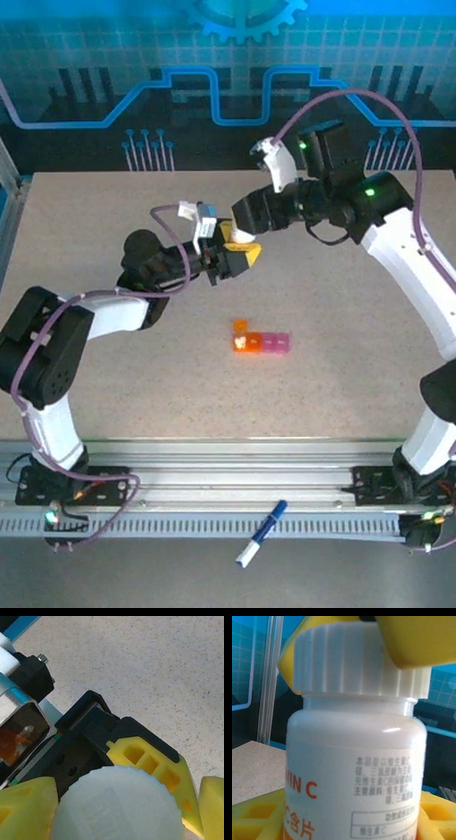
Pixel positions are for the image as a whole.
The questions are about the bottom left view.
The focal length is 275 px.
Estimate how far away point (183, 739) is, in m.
0.420
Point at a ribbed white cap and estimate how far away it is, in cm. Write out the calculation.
Pixel: (117, 815)
Endpoints: (57, 809), (178, 809)
Apparent span = 178 - 57 = 121 px
Physical span ~ 3.5 cm
Distance = focal length * physical span / apparent span = 275 * 3.5 / 121 = 8.0 cm
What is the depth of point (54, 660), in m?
0.582
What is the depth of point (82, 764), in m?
0.170
